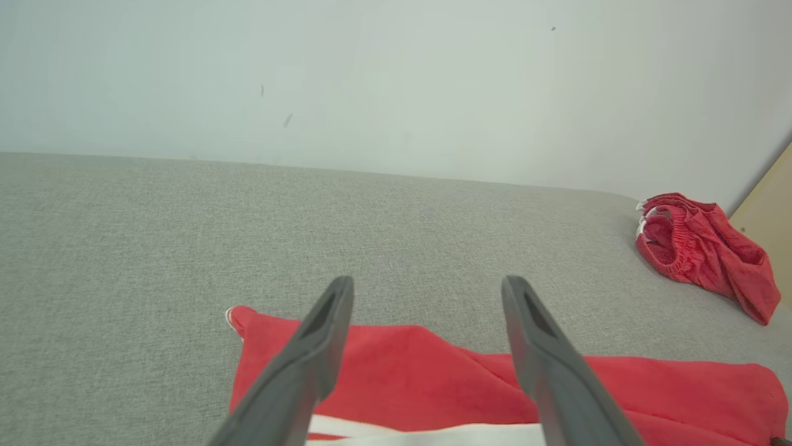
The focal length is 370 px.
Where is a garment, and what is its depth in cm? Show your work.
Location: (699, 252)
Edges: (694, 283), (726, 217)
Apparent size = √((726 − 694)² + (283 − 217)²) = 73 px
True size ≈ 7.7 cm
Depth = focal length × true size ÷ apparent size = 370 × 7.7 ÷ 73 = 39.0 cm
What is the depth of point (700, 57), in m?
0.671
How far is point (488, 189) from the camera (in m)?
0.472
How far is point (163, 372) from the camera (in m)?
0.189
